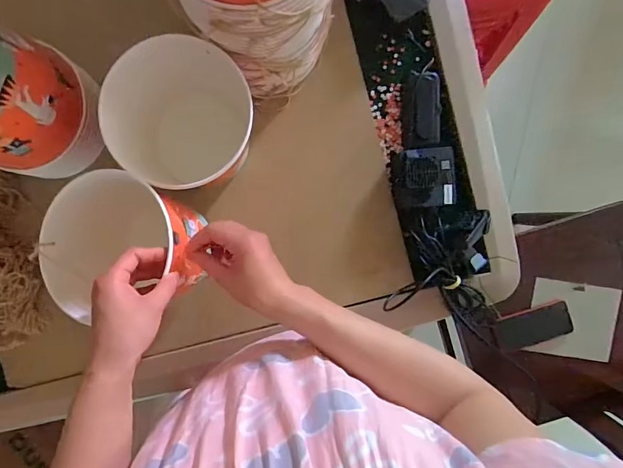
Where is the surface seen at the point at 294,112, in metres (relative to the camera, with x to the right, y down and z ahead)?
(-0.026, -0.171, 0.573)

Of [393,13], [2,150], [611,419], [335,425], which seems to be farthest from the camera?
[611,419]

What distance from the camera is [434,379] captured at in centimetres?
37.1

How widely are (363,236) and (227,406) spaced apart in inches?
12.23

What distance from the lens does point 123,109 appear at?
45.9 cm

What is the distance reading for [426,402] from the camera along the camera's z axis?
36.8 centimetres

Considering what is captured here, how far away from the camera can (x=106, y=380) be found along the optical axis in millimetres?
326

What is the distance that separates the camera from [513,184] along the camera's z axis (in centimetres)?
141.7

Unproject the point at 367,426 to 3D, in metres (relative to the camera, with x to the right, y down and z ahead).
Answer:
(0.040, 0.138, 0.288)

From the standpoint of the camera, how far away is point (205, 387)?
1.311 ft

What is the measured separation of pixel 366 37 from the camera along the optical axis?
1.968 feet

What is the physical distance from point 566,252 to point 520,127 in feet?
1.56

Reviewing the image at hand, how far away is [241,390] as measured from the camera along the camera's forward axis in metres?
0.36

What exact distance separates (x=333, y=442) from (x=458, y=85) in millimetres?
502

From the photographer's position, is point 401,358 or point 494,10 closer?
point 401,358

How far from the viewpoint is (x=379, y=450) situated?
0.876 feet

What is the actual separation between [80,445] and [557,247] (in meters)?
1.17

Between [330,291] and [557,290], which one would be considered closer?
[330,291]

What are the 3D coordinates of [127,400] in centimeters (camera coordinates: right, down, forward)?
(-16.5, 14.9, 34.9)

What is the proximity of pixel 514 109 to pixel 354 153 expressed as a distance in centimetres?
103.5

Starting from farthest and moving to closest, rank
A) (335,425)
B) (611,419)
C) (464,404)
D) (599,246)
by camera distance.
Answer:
(599,246), (611,419), (464,404), (335,425)

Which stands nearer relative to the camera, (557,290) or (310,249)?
(310,249)

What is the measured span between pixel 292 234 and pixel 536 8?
0.75 meters
